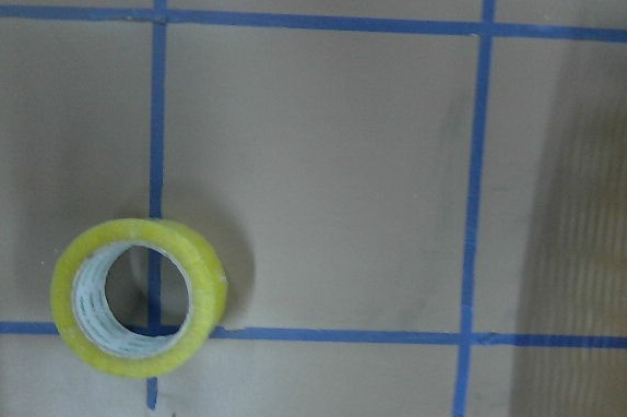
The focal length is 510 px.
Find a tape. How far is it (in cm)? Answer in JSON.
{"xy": [116, 349], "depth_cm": 34.9}
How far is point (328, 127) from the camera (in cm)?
37.8
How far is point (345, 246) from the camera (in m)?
0.388
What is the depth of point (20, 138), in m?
0.374
